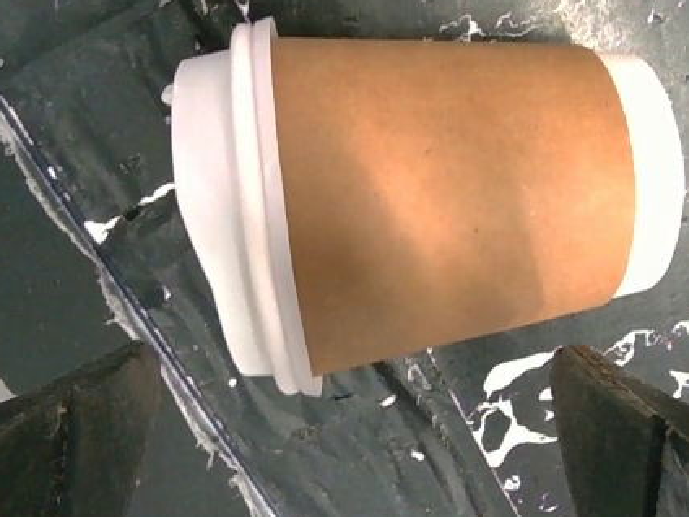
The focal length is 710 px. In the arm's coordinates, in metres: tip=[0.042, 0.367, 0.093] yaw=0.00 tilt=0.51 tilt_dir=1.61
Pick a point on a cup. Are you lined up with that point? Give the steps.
Cup: at (431, 184)
Spot straight below the gripper: (351, 355)
Error right in the picture ≈ 0.017 m
Error up in the picture ≈ 0.036 m
Picture right, in the arm's axes = (cos(yaw), sin(yaw)) = (cos(0.00), sin(0.00)) = (1.000, 0.000)
Picture up, in the arm's axes = (-sin(yaw), cos(yaw)) = (0.000, 1.000)
Move = error right · picture right + error up · picture up = 0.017 · (1.000, 0.000) + 0.036 · (0.000, 1.000) = (0.017, 0.036) m
Goal = tip + move = (0.042, 0.367) + (0.017, 0.036) = (0.059, 0.403) m
Length of the move = √(0.017² + 0.036²) = 0.040 m
Lined up (within 0.02 m)? 0.040 ≥ 0.02, so no
